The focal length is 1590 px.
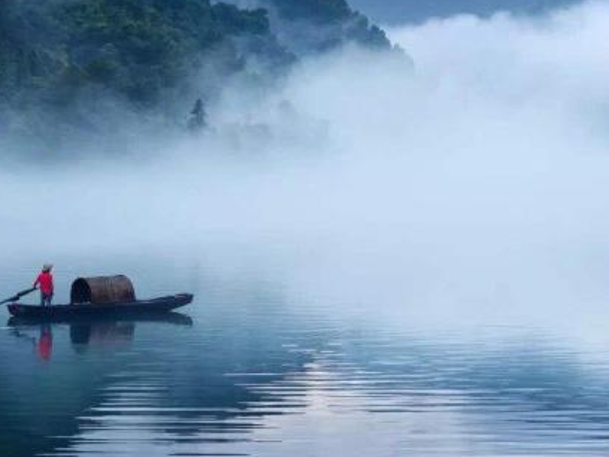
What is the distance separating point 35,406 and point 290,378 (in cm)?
859

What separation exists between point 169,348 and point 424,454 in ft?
65.5

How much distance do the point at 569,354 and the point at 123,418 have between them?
19.0 m

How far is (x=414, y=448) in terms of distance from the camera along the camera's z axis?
114 feet

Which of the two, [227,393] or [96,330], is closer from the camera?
[227,393]

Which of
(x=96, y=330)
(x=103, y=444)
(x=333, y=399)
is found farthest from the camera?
(x=96, y=330)

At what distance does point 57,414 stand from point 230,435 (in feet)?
17.2

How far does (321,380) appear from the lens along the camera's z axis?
45.8m

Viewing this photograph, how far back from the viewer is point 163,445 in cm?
3463

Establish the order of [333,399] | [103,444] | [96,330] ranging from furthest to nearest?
[96,330] → [333,399] → [103,444]

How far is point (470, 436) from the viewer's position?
36200mm

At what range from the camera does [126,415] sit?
38.6 meters

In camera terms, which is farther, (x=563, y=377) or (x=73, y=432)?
(x=563, y=377)

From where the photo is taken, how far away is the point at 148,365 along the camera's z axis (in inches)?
1907

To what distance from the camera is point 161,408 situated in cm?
3981

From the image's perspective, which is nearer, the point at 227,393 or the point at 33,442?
the point at 33,442

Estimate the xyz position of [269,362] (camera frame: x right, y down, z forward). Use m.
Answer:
(-1.10, 4.18, 49.68)

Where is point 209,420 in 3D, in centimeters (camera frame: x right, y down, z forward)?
(-229, 463, 3836)

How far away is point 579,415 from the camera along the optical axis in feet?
130

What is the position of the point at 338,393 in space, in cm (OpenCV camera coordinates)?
(91, 447, 4304)

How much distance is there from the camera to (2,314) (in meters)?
63.6

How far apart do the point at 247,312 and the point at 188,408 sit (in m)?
25.6

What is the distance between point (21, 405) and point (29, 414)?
1375 millimetres
